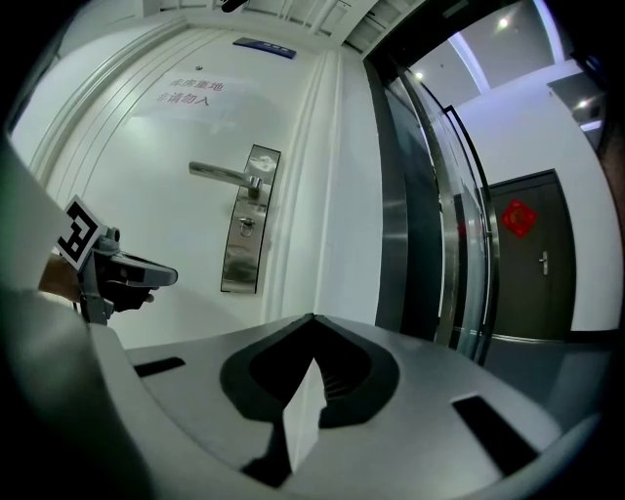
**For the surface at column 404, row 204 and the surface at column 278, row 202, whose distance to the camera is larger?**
the surface at column 404, row 204

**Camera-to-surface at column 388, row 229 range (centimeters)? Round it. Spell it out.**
forty centimetres

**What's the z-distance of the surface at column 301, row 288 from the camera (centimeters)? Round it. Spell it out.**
twenty-eight centimetres

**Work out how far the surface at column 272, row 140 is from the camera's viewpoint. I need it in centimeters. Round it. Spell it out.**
thirty-two centimetres

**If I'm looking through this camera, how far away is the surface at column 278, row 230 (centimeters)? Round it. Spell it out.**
twenty-eight centimetres

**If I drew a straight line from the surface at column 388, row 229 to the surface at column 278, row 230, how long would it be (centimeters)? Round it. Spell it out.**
thirty-one centimetres

